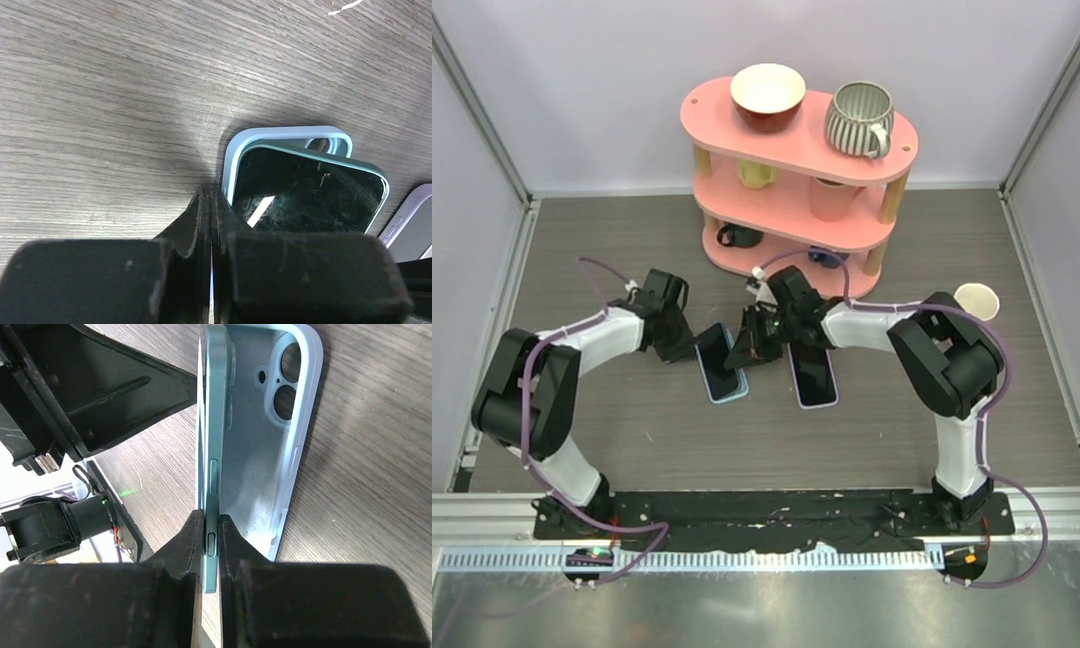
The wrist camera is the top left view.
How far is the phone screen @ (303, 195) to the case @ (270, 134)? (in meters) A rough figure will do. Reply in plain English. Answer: The real-world distance between the phone screen @ (303, 195) and the case @ (270, 134) is approximately 0.04 m.
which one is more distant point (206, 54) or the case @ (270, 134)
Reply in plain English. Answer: Between the case @ (270, 134) and point (206, 54), the one that lies farther from the camera is the case @ (270, 134).
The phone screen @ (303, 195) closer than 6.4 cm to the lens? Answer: No
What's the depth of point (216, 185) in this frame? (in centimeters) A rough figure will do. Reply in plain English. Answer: The camera is separated from point (216, 185) by 15 cm.
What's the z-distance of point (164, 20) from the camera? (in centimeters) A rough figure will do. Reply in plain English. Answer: In camera coordinates, point (164, 20) has a depth of 10 cm.
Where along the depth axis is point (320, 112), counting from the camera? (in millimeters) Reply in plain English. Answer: The depth of point (320, 112) is 150 mm.
